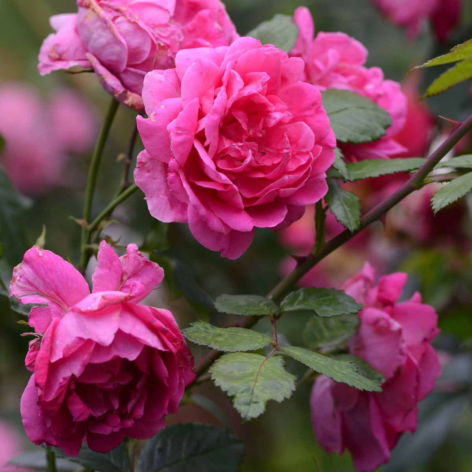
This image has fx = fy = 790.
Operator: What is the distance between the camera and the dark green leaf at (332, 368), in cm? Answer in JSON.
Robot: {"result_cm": 30.7}
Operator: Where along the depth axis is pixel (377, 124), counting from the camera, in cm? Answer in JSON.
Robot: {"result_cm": 38.5}
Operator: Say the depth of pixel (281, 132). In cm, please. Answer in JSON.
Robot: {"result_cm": 32.7}
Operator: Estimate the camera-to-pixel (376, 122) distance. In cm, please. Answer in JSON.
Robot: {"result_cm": 38.6}
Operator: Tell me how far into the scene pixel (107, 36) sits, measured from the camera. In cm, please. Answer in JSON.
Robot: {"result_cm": 34.5}
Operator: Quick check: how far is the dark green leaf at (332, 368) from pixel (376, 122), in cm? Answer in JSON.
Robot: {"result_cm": 13.6}
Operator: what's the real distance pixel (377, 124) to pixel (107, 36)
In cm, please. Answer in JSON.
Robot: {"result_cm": 13.5}
